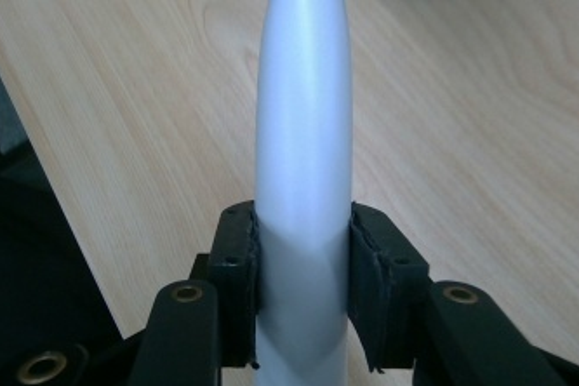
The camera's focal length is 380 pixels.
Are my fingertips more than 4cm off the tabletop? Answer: Yes
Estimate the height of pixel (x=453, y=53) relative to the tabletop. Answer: 0.0cm
